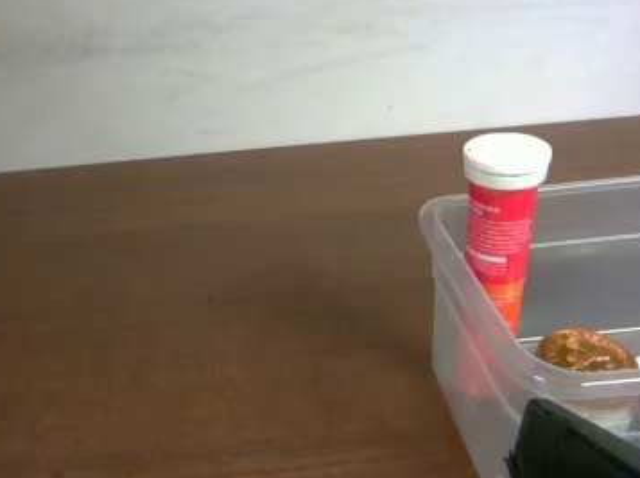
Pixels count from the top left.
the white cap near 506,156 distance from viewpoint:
242 millimetres
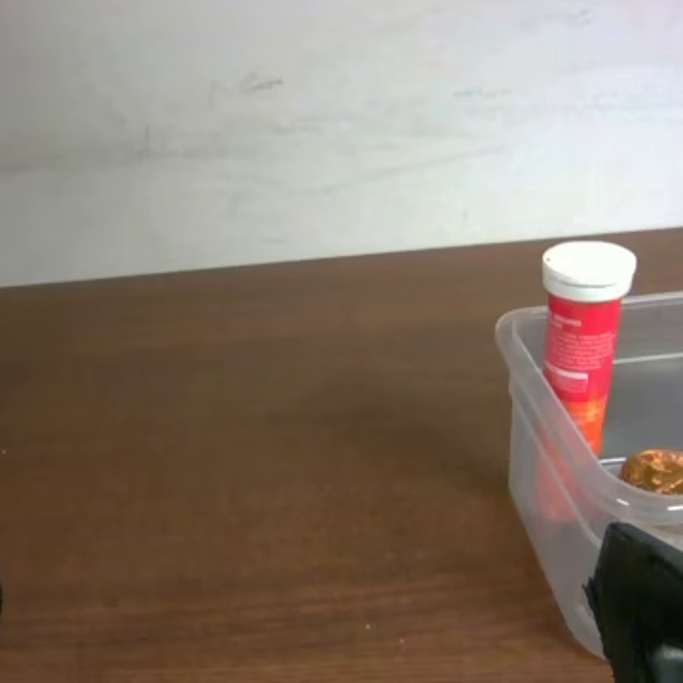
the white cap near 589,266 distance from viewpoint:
242 millimetres
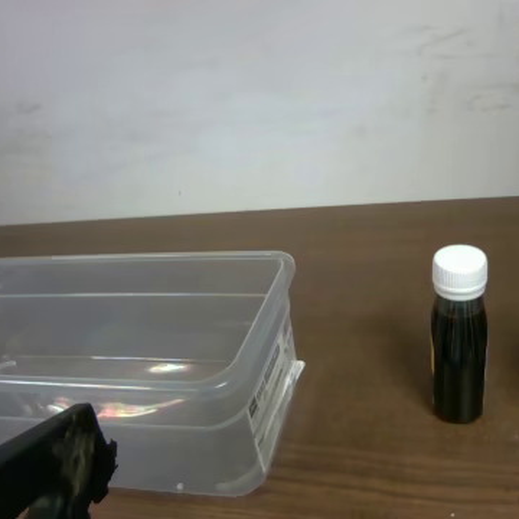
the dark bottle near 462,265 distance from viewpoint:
256 millimetres
